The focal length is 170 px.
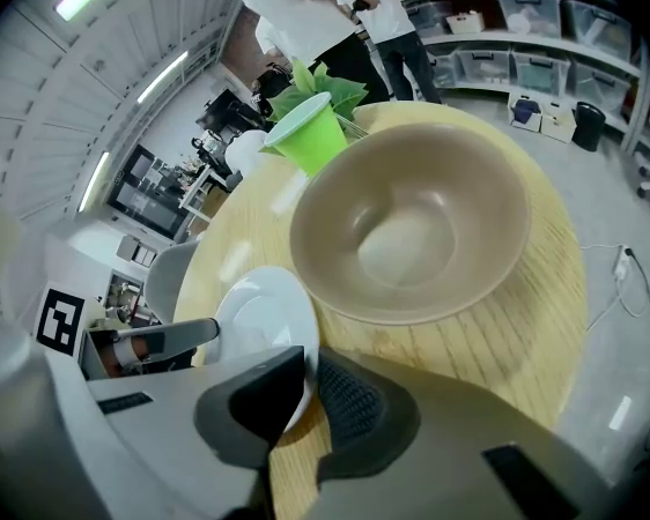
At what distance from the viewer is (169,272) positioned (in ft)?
1.797

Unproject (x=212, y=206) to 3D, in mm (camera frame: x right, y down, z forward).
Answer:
(-1486, -723, 2004)

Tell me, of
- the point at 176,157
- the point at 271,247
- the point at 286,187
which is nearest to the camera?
the point at 271,247

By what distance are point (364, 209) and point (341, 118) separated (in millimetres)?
141

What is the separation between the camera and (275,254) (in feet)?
0.630

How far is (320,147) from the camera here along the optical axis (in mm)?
142

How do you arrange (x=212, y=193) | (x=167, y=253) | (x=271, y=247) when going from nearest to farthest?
(x=271, y=247) < (x=167, y=253) < (x=212, y=193)

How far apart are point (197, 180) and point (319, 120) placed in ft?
7.384

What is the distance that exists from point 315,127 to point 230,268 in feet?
0.702

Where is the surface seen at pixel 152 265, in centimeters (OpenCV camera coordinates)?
(-68.6, 1.9, 51.2)

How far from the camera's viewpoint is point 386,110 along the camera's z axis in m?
0.200

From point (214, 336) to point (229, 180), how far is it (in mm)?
1840

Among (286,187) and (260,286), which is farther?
(286,187)

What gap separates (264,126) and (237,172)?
89.31 inches

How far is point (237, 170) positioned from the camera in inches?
58.26

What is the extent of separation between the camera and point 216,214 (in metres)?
0.410

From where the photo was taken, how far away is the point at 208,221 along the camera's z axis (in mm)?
1923

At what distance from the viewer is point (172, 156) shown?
327.3 cm

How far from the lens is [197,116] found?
3.121 meters

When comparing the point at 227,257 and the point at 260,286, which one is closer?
the point at 260,286

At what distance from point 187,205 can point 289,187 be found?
86.25 inches

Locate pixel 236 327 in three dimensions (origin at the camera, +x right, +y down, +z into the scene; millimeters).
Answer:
(-91, 70, 161)

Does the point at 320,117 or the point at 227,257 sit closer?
the point at 320,117
